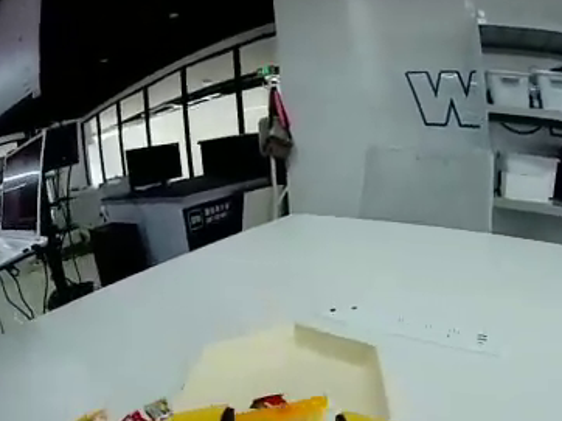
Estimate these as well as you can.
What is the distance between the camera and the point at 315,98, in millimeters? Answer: 2608
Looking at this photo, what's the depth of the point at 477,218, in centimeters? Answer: 88
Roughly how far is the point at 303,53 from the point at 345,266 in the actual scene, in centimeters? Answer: 242
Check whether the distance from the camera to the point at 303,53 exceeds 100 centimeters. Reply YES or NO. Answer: YES
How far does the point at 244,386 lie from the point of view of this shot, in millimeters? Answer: 316
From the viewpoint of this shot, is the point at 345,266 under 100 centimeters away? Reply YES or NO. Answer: YES
